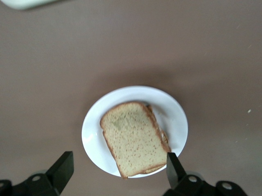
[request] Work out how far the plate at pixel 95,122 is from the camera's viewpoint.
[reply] 33 centimetres
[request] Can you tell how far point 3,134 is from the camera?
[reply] 35 centimetres
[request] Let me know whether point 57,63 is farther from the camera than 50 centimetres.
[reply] Nope
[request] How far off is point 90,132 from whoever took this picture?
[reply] 33 centimetres
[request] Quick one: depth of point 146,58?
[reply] 32 centimetres
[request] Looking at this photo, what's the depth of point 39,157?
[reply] 38 centimetres
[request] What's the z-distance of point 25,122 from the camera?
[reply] 34 centimetres
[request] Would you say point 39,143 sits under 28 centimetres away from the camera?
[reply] Nope
